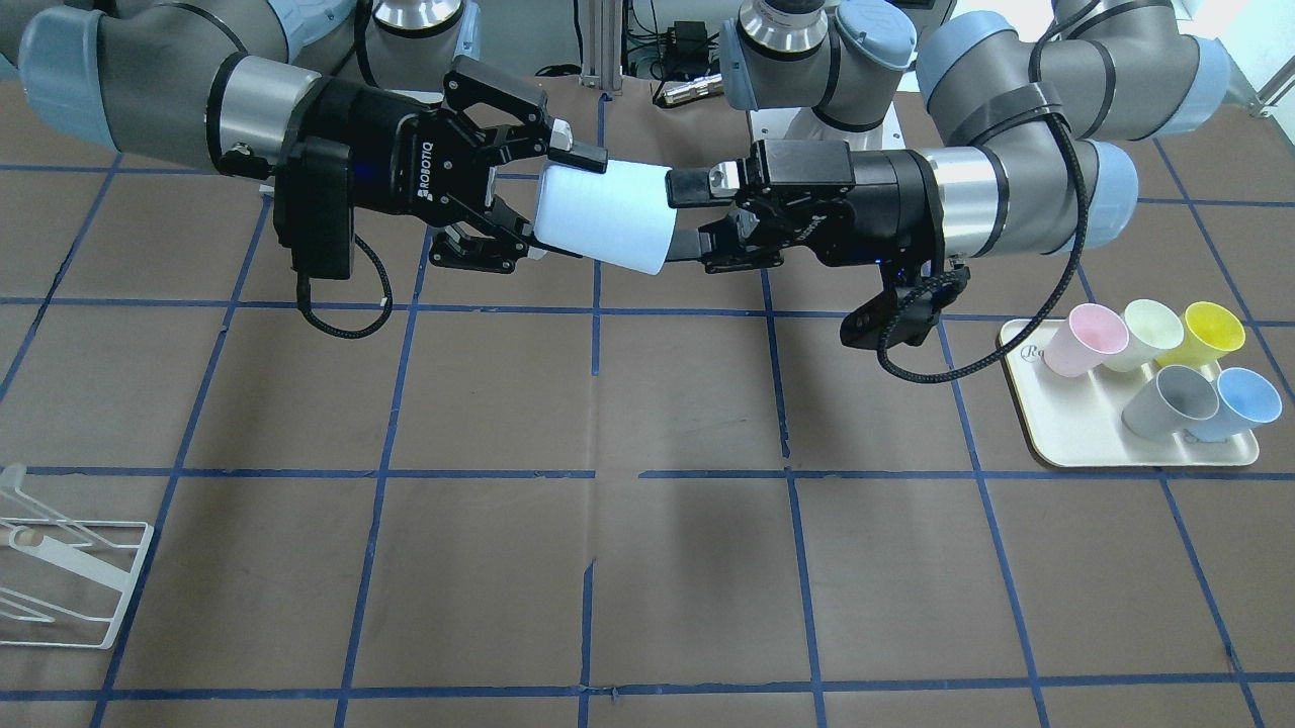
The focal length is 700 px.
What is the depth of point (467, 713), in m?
0.716
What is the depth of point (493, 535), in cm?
80.8
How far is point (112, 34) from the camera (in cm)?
39.8
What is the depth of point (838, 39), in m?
0.928
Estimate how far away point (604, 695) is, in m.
0.732
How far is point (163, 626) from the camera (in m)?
0.744
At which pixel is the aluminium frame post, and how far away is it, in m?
(602, 20), 1.094 m
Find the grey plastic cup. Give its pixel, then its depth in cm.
(1175, 394), 88.6 cm
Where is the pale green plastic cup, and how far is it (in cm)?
(1151, 329), 93.0 cm
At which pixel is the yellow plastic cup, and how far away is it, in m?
(1210, 332), 0.937 m
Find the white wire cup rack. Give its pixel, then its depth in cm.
(107, 554), 77.3 cm
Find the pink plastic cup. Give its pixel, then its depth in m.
(1091, 332), 0.929 m
